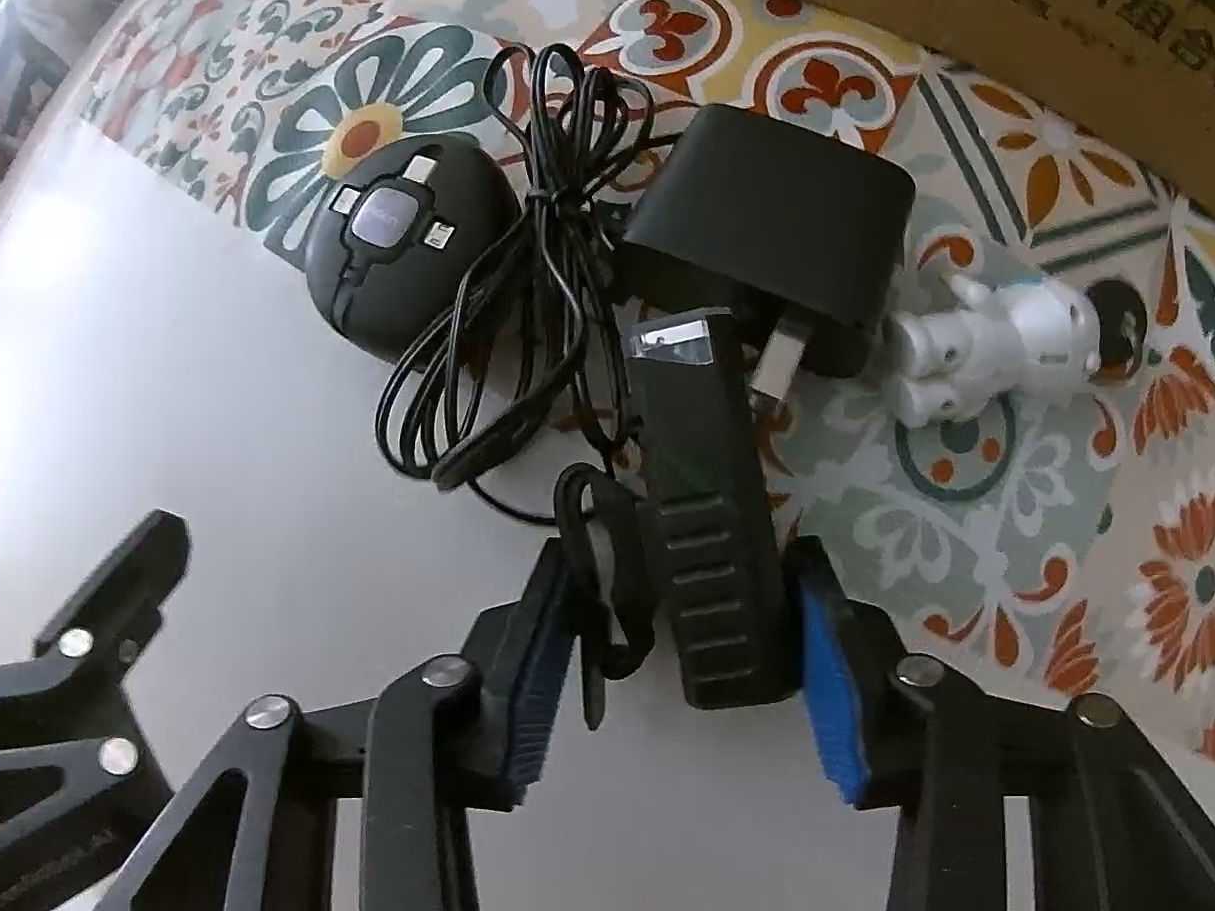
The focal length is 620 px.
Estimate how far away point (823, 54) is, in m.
0.155
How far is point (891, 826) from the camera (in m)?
0.112
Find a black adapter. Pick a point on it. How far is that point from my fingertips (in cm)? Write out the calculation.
Where the fingertips would meet: at (687, 569), depth ≈ 12.9 cm
Black adapter: at (763, 218), depth ≈ 11.3 cm
Forward = object depth − fingertip depth = 11.3 − 12.9 = -1.6 cm
Right of the fingertips ≈ 1.4 cm
Down from the fingertips ≈ -7.1 cm
Straight-line distance = √(forward² + right² + down²) = √((-1.6)² + 1.4² + (-7.1)²) = 7.4 cm
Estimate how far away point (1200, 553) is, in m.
0.119
